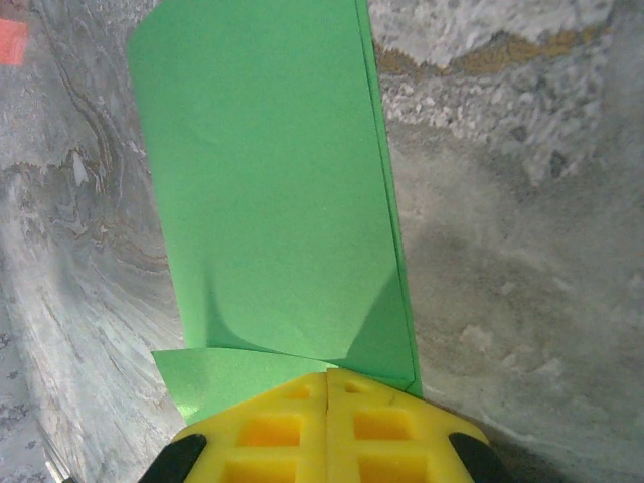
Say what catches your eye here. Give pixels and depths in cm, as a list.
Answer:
- paper (273, 192): 9.6 cm

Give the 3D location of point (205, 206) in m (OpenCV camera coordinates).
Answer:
(-0.036, -0.011, 0.120)

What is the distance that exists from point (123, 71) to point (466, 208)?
13.9 cm

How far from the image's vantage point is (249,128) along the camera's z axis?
0.322 ft

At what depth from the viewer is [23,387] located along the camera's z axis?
61.2cm

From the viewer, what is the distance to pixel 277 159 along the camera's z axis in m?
0.09

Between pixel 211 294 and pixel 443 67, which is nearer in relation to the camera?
pixel 443 67

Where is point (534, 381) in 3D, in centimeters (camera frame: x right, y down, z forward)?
(3.3, 2.2, 6.2)

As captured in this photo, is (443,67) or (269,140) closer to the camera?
(443,67)

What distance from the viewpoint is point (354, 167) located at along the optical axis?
78 mm

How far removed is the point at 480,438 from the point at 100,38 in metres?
0.18

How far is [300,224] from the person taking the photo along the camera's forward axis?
0.301 ft

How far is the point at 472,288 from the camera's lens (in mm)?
66

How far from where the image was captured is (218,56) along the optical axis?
102 millimetres

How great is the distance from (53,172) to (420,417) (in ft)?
0.87

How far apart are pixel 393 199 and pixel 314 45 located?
36 millimetres

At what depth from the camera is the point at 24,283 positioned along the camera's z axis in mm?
425

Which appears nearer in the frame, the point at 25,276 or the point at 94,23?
the point at 94,23
